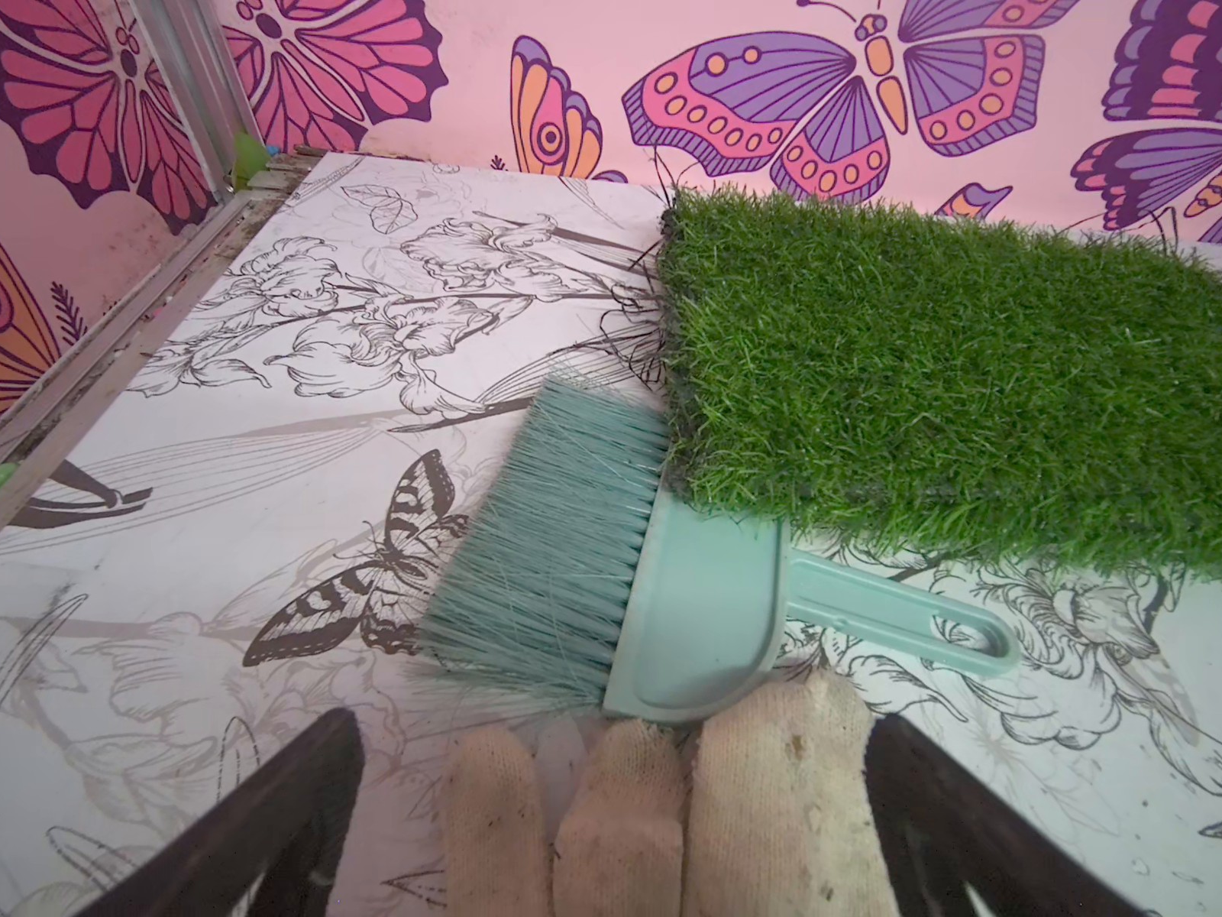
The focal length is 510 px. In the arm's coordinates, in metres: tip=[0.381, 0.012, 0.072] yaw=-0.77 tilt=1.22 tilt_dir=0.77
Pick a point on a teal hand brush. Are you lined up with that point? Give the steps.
Teal hand brush: at (618, 600)
Where the gripper would land if it went straight down: (600, 801)
Gap right in the picture ≈ 0.005 m
Gap up in the picture ≈ 0.056 m
Picture right, in the arm's axes = (cos(yaw), sin(yaw)) = (cos(-0.77), sin(-0.77)) = (0.718, -0.696)
Picture up, in the arm's axes = (-sin(yaw), cos(yaw)) = (0.696, 0.718)
Move = gap right × picture right + gap up × picture up = 0.005 × (0.718, -0.696) + 0.056 × (0.696, 0.718) = (0.043, 0.037) m
Target = tip + move = (0.381, 0.012) + (0.043, 0.037) = (0.424, 0.049) m
Distance to move = √(0.043² + 0.037²) = 0.057 m
Lined up (within 0.02 m)? 0.057 ≥ 0.02, so no
